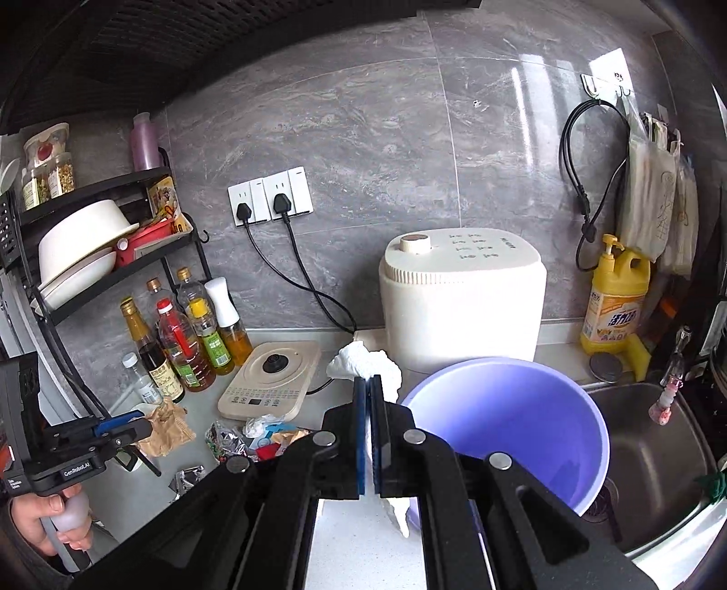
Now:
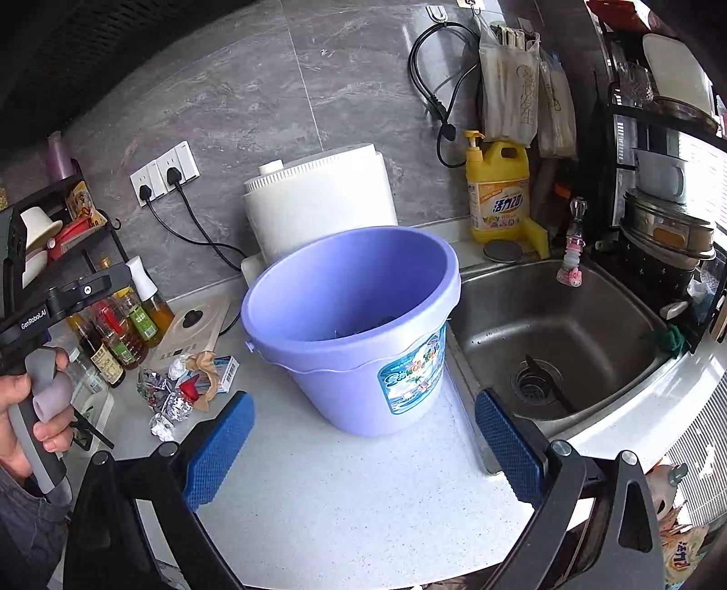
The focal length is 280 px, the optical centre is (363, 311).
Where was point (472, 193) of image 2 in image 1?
[594, 302]
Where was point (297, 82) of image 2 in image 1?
[444, 132]
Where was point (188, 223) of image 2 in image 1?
[289, 259]
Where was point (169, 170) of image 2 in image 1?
[277, 196]
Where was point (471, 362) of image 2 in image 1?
hidden
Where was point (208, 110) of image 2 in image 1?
[334, 138]
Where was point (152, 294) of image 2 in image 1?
[233, 323]
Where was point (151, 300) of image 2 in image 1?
[230, 328]
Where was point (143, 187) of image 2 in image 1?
[242, 205]
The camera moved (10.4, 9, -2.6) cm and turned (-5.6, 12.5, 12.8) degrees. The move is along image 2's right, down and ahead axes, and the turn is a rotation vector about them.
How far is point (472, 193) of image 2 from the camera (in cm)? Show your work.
Match in image 1: (594, 302)
Lens distortion: too large to triangulate
Estimated depth ≈ 49.0 cm
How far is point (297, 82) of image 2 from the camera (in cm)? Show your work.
Match in image 1: (444, 132)
Lens distortion: too large to triangulate
Estimated depth ≈ 38.1 cm
